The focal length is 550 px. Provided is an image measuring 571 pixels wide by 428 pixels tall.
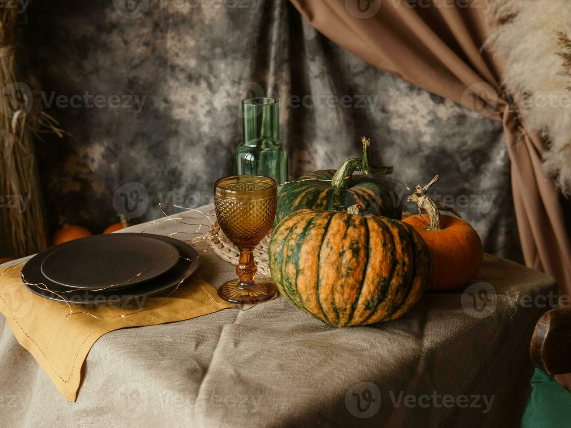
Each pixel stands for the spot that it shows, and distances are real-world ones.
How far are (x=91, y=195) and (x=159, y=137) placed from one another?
451 mm

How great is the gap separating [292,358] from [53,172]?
2.00m

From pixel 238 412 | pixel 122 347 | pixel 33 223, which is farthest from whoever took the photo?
pixel 33 223

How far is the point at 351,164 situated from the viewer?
3.61 ft

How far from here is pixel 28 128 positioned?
7.11ft

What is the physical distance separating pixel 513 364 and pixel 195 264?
0.63m

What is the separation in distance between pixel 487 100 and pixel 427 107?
230mm

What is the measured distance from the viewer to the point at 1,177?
215cm

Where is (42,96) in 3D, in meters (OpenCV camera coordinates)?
(-1.02, -0.49, 2.30)

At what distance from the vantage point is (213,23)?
2.10 m

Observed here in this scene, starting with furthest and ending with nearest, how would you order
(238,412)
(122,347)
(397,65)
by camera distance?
(397,65), (122,347), (238,412)

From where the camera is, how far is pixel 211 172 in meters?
2.28

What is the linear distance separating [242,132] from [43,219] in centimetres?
93

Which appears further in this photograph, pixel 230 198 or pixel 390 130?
pixel 390 130

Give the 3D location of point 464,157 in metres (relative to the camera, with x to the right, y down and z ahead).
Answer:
(0.60, -0.19, 1.84)

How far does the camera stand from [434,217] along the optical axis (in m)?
1.01

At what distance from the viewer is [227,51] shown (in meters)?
2.11

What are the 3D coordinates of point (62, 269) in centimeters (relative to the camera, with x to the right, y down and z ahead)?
(-40, 10, 98)

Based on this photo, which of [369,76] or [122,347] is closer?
[122,347]

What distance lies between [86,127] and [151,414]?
1856 millimetres

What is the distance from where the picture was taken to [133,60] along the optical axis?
7.34ft

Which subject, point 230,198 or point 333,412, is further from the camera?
point 230,198

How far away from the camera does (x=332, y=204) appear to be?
1.08 metres
